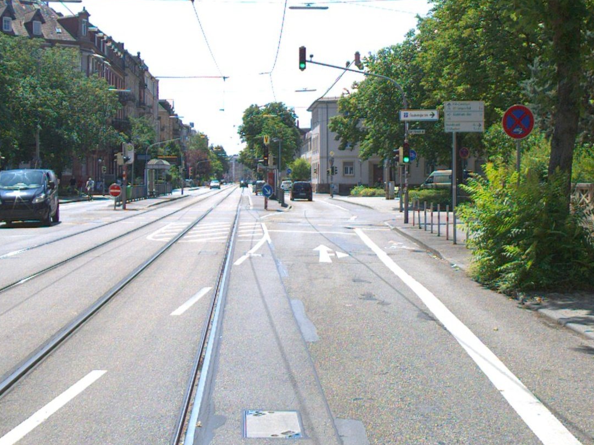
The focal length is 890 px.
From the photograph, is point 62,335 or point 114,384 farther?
point 62,335

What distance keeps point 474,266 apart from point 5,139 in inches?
1846

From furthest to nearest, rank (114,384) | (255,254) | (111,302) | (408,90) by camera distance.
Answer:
(408,90) → (255,254) → (111,302) → (114,384)

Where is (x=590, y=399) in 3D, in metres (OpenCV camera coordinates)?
(2.18, 1.25, 6.60)

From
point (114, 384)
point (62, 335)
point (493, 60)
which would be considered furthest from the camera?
point (493, 60)

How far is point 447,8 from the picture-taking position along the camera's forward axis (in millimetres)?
41781

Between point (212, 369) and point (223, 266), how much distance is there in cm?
875

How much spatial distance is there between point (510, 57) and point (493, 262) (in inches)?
1064

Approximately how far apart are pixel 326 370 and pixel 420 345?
4.84 ft

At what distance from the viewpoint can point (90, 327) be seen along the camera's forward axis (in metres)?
9.23

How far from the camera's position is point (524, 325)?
10.2 metres

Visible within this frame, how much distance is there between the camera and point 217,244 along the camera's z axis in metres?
20.9

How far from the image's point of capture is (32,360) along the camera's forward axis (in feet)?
25.2

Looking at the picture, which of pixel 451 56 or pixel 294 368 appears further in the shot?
pixel 451 56

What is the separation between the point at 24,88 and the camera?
61056 millimetres

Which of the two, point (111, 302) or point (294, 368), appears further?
point (111, 302)

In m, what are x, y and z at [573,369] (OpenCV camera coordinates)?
(2.41, 1.22, 7.75)

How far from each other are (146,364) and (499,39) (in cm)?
3463

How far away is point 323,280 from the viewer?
1421 cm

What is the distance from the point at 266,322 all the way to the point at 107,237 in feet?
50.2

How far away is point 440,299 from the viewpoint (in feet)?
40.2

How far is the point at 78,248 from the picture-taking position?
20180 mm

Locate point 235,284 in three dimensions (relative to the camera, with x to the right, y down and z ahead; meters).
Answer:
(-0.92, 0.87, 13.22)
